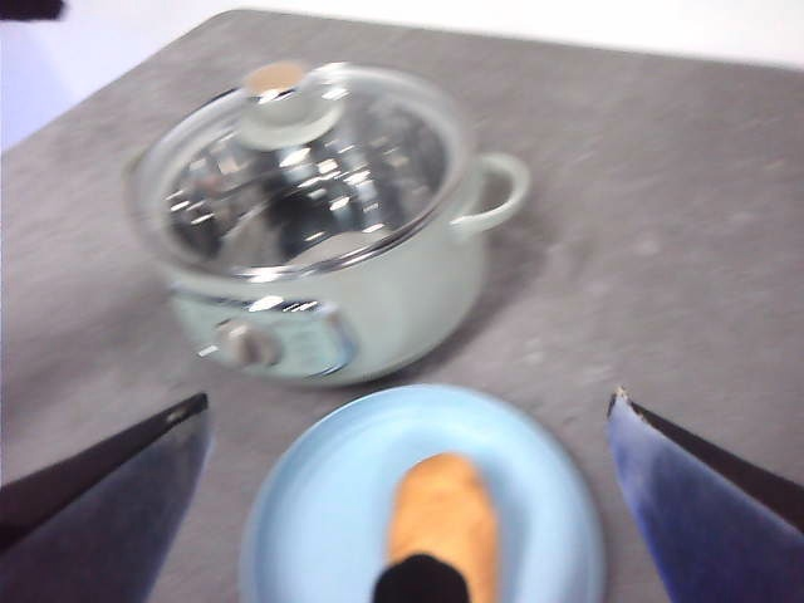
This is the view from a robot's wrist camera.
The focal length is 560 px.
To get to the handle, must the plate at 314,539 move right or left in the picture? Format: JSON Answer: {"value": "right"}
Determine whether the handle is down or up from the plate at 314,539 in the image. Format: JSON Answer: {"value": "up"}
Is the lid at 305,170 within 19 centimeters of the gripper's fingertips by straight-line distance? Format: JSON Answer: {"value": false}
Will moving the gripper forward by 23 centimeters overshoot the plate at 314,539 at the fingertips? Format: JSON Answer: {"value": true}
